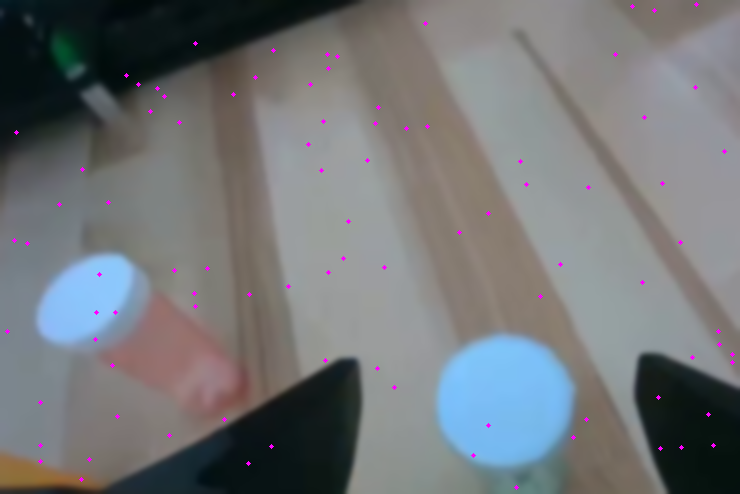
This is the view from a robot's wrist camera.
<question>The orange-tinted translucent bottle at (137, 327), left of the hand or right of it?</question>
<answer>left</answer>
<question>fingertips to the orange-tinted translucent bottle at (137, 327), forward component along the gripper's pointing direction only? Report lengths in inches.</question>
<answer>1.2</answer>
